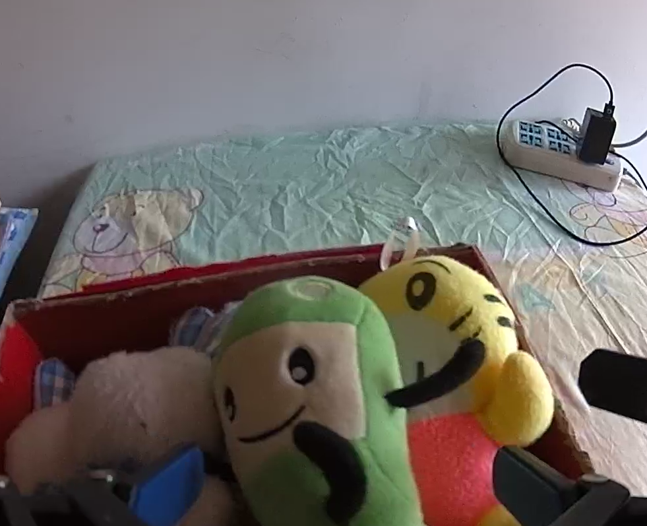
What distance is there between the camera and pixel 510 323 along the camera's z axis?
0.731ft

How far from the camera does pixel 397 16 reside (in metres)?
0.586

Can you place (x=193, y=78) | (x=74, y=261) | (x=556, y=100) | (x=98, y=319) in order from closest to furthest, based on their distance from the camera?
1. (x=98, y=319)
2. (x=74, y=261)
3. (x=193, y=78)
4. (x=556, y=100)

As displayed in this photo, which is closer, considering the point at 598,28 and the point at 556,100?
the point at 598,28

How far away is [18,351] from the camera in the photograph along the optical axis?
0.827 feet

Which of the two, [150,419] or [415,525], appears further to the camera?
[150,419]

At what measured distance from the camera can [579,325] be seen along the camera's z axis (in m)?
0.409

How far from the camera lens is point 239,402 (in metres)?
0.169

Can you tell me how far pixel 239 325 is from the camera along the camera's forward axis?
7.30 inches

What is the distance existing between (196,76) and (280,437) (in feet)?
1.846

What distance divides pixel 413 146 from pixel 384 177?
0.092 meters

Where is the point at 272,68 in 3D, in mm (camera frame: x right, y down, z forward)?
(-69, -258, 614)

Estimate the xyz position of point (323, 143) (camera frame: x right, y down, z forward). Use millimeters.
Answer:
(-1, -162, 652)

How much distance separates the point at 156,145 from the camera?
655mm

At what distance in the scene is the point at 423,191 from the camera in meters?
0.565

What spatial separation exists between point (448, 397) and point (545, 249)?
13.61 inches

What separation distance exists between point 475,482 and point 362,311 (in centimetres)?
8.9

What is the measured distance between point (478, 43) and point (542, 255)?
1.093 ft

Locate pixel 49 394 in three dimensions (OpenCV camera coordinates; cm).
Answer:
(-17.1, 7.5, 26.1)

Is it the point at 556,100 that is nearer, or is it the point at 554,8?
the point at 554,8

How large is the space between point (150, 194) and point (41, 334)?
0.326 m

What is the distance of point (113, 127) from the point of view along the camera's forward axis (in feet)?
2.043

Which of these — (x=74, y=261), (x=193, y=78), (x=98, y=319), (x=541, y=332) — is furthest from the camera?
(x=193, y=78)
